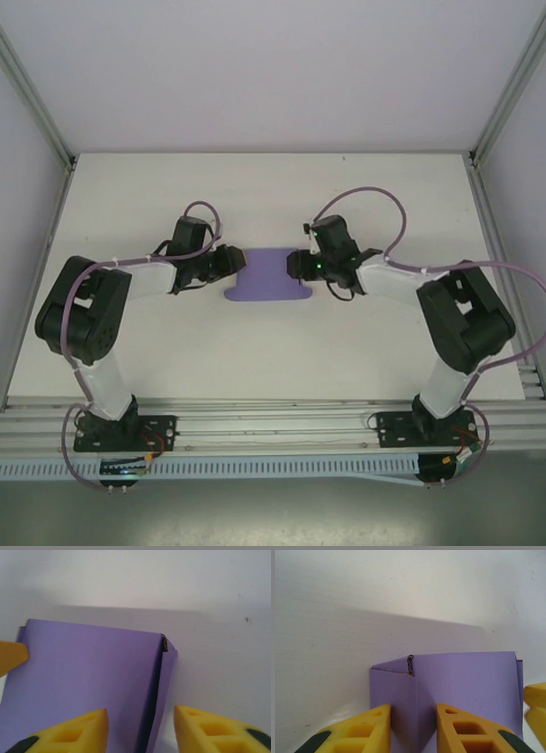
Query: Does the box at (x=84, y=672) sit on the left-hand side of the gripper in this picture? Yes or no?
Result: Yes.
Query: Up or down, and how much, to bring the fingers in line with the box at (x=84, y=672) in the wrist camera picture?
Result: 0.003 meters up.
Query: Along the line the hand is pointing, how far ahead of the fingertips does the box at (x=84, y=672) lie?
Result: 0.037 meters.
